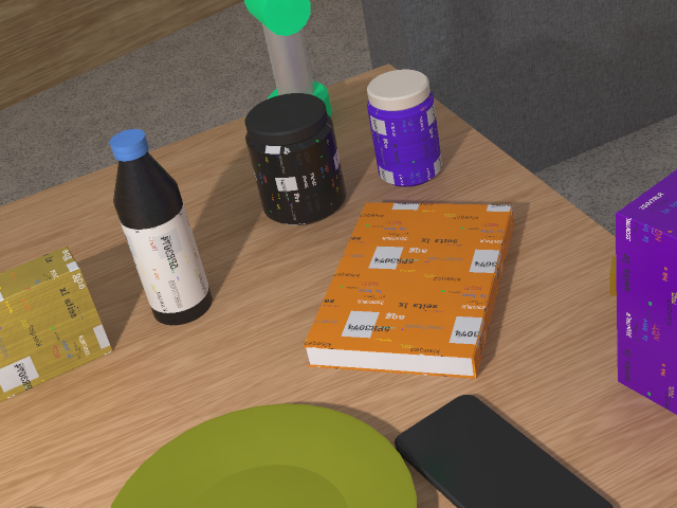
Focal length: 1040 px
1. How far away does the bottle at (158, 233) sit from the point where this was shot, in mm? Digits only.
893
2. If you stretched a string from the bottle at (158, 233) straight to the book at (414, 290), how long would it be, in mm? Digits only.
225
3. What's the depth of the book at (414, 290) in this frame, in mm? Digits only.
899
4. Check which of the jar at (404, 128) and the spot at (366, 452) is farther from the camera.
jar at (404, 128)
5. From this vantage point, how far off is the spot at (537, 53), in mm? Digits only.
2337
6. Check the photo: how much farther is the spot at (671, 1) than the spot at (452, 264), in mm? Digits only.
1505
